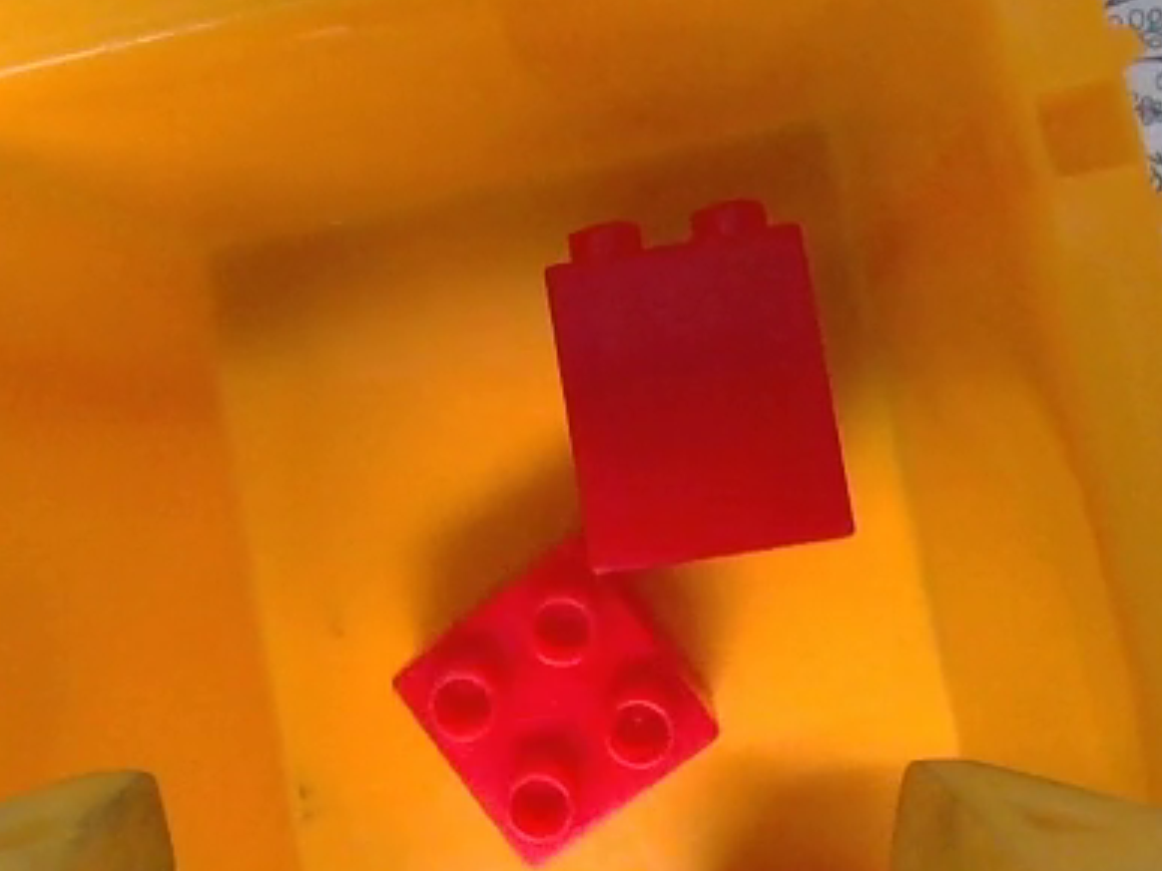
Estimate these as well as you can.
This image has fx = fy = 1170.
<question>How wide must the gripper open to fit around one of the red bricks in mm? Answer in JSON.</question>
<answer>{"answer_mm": 32}</answer>
